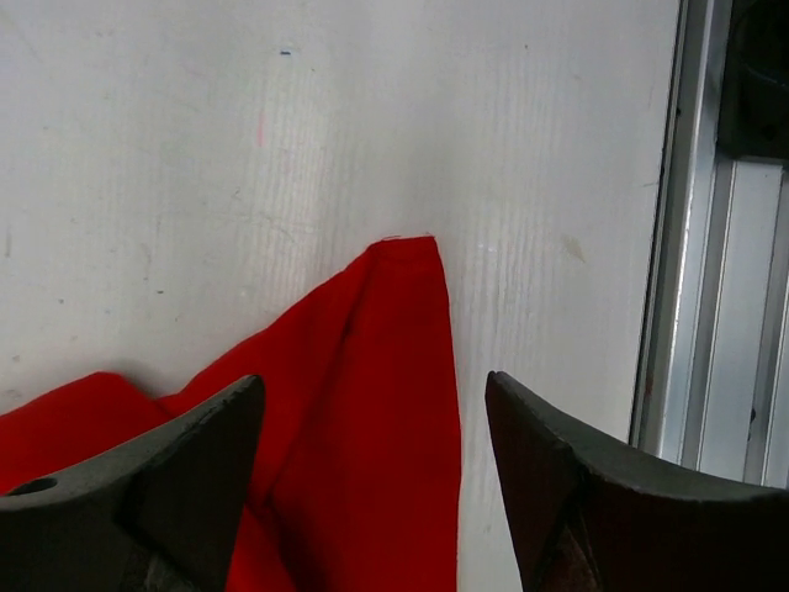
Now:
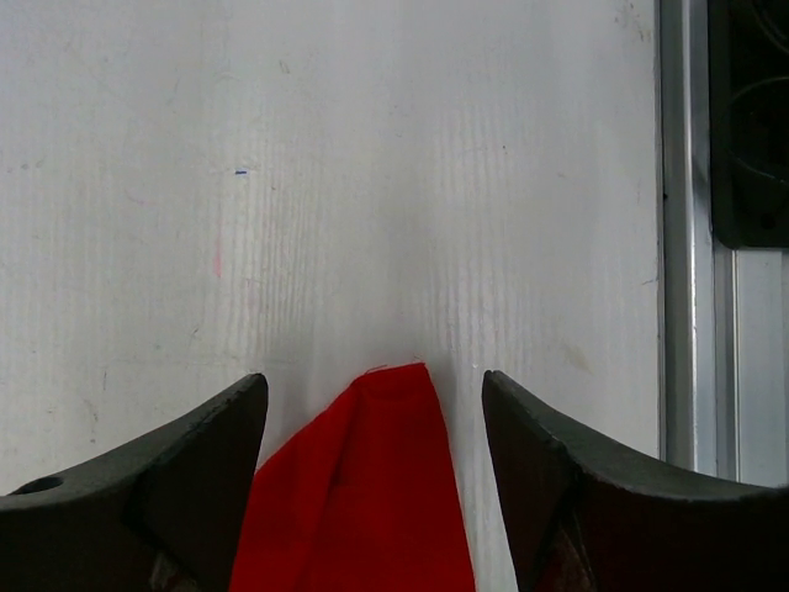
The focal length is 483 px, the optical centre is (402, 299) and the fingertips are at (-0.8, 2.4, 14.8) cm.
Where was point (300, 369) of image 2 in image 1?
[323, 233]
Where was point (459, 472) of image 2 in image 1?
[456, 339]
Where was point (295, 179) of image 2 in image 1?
[333, 63]
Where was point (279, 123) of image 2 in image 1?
[322, 10]
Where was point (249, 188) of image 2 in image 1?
[292, 68]
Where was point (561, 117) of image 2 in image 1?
[584, 21]
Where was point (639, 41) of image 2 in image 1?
out of view
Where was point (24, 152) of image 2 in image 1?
[98, 21]
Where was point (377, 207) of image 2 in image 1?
[405, 94]
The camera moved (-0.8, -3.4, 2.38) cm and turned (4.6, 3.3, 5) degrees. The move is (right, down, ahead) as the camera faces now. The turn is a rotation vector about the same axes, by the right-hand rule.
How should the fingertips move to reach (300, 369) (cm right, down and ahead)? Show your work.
Same point in image 1: (323, 233)
Lens distortion: small
Without the rotation = (323, 233) rotated by (-4.6, -3.3, -5) degrees = (291, 280)
Disparity in y = 280 − 369 = -89 px
Pixels from centre = 280 − 299 = -19 px
Depth = (focal length × move down − pixels from centre × move ahead) ÷ disparity = (483 × (-3.4) − (-19) × 2.38) ÷ (-89) = (-1642.2 − (-45.22)) ÷ (-89) = -1596.98 ÷ (-89) = 17.9 cm
Right of the camera = (x − centre x) × depth ÷ focal length = (300 − 402) × 17.9 ÷ 483 = -3.8 cm
Down from the camera = (y − centre y) × depth ÷ focal length = (369 − 299) × 17.9 ÷ 483 = 2.6 cm
From the fingertips = (right, down, depth) − fingertips = (-3.8, 2.6, 17.9) − (-0.8, 2.4, 14.8) = (-3.0, 0.2, 3.1) cm
Is that point where the fingertips would close? no
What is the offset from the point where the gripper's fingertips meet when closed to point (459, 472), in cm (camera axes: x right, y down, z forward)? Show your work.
Same point in image 1: (456, 339)
Lens distortion: small
Without the rotation = (456, 339) rotated by (-4.6, -3.3, -5) degrees = (433, 374)
Disparity in y = 374 − 472 = -98 px
Pixels from centre = 374 − 299 = 75 px
Depth = (focal length × move down − pixels from centre × move ahead) ÷ disparity = (483 × (-3.4) − 75 × 2.38) ÷ (-98) = (-1642.2 − 178.5) ÷ (-98) = -1820.7 ÷ (-98) = 18.6 cm
Right of the camera = (x − centre x) × depth ÷ focal length = (459 − 402) × 18.6 ÷ 483 = 2.2 cm
Down from the camera = (y − centre y) × depth ÷ focal length = (472 − 299) × 18.6 ÷ 483 = 6.7 cm
From the fingertips = (right, down, depth) − fingertips = (2.2, 6.7, 18.6) − (-0.8, 2.4, 14.8) = (3.0, 4.3, 3.8) cm
Is that point where the fingertips would close? no
